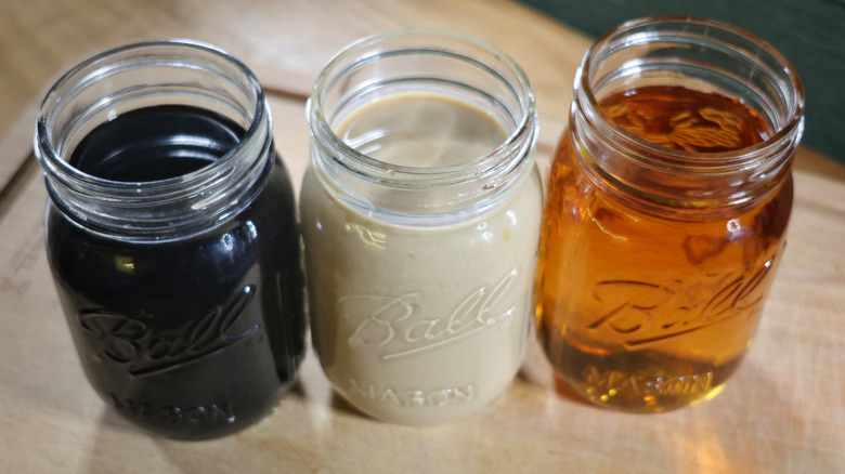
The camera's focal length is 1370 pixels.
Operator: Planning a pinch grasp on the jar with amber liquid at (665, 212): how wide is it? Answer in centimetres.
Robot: 8.0 cm
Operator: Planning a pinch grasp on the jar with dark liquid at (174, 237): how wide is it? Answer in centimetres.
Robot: 8.0 cm
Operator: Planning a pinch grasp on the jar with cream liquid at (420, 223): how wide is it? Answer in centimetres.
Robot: 7.6 cm
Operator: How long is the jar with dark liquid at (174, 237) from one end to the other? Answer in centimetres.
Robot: 12.8 cm
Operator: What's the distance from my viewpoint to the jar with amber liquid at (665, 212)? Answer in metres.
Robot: 0.431 m
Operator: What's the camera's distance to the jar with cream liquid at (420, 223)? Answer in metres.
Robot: 0.418 m
